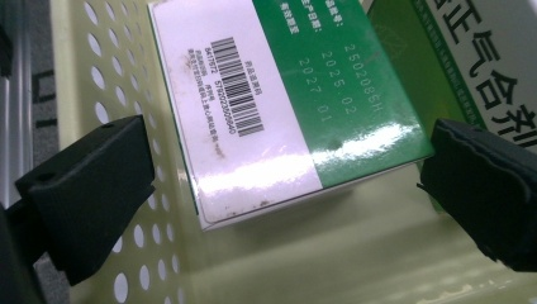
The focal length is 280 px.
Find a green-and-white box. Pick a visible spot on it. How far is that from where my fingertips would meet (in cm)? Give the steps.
Where the fingertips would meet: at (280, 140), depth ≈ 10.8 cm
Green-and-white box: at (296, 123), depth ≈ 8.8 cm
Ahead = object depth − fingertip depth = 8.8 − 10.8 = -2.0 cm
Right of the fingertips ≈ 0.4 cm
Down from the fingertips ≈ -0.5 cm
Straight-line distance = √(ahead² + right² + down²) = √((-2.0)² + 0.4² + (-0.5)²) = 2.1 cm
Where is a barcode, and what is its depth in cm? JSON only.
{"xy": [245, 114], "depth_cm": 8.8}
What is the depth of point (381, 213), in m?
0.158
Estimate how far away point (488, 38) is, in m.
0.104
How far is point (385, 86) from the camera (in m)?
0.092
